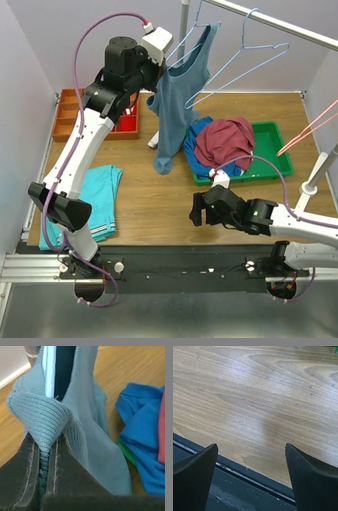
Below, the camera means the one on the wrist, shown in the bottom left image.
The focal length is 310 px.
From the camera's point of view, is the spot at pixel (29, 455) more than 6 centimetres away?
yes
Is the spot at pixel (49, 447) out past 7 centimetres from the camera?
yes
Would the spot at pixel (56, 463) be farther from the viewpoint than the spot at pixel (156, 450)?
no
